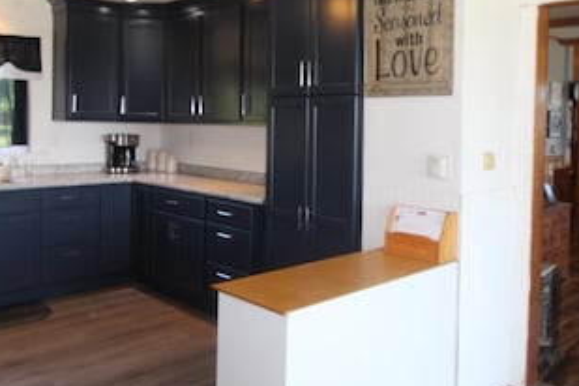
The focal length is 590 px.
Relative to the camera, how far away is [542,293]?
339 centimetres

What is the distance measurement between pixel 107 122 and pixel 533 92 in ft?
12.2

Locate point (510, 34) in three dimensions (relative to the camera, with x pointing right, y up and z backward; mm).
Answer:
(1153, 827, -2966)

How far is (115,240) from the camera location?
4950 mm

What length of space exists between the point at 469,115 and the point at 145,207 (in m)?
3.04

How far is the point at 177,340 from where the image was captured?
12.7 ft

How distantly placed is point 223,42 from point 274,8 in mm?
1077

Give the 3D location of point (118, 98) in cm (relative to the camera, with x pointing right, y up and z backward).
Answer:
(-147, 83, -510)

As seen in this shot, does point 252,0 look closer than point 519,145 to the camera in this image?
No

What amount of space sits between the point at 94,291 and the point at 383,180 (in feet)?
9.57

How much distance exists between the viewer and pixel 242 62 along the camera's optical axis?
4.38 m

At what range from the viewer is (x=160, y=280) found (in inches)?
188

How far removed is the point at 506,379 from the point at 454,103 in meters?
1.57

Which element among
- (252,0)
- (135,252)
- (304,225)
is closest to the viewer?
(304,225)

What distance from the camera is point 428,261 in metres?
2.66

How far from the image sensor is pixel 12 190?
4339 millimetres

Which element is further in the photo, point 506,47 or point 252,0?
point 252,0

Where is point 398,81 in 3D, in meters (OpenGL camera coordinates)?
(0.55, 0.56, -2.89)

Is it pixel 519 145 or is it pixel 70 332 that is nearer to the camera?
pixel 519 145

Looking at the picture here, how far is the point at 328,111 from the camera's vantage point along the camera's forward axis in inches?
128

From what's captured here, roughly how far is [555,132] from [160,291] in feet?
15.2

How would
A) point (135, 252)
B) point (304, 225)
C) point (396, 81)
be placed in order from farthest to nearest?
1. point (135, 252)
2. point (304, 225)
3. point (396, 81)

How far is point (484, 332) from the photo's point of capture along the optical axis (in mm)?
2984
